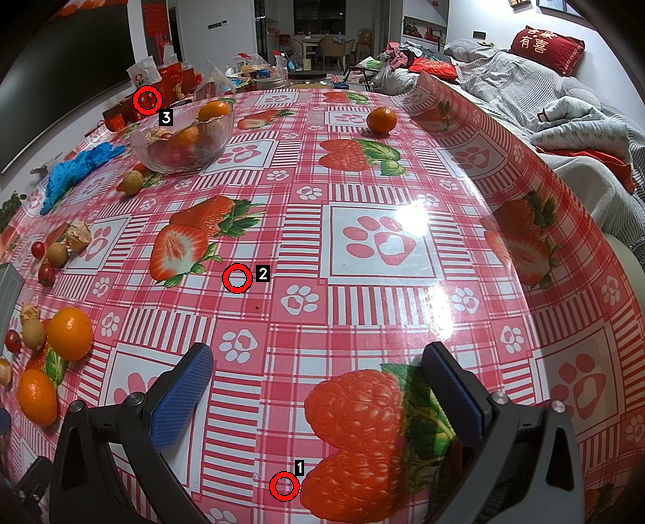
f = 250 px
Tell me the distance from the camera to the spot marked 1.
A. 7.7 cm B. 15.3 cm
A.
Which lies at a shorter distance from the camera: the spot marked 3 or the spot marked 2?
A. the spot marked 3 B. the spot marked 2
B.
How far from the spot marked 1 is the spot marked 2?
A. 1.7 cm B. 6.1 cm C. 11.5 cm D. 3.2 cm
C.
